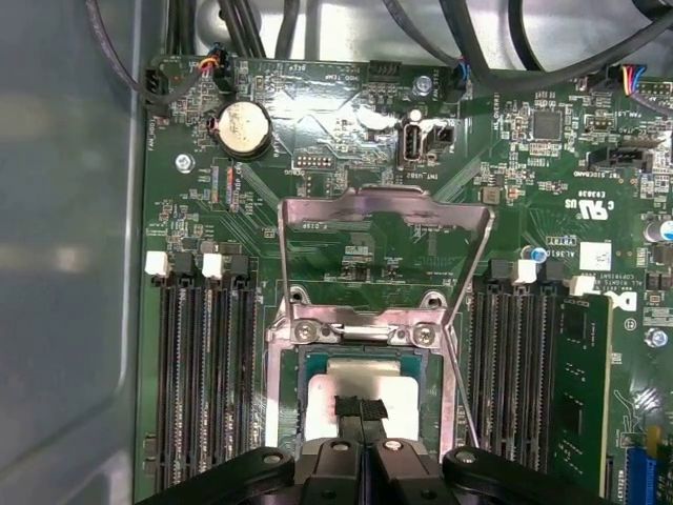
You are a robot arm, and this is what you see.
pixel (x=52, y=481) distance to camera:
5 inches
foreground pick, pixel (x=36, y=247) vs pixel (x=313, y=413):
pixel (x=36, y=247)
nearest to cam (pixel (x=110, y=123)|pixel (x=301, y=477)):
pixel (x=301, y=477)
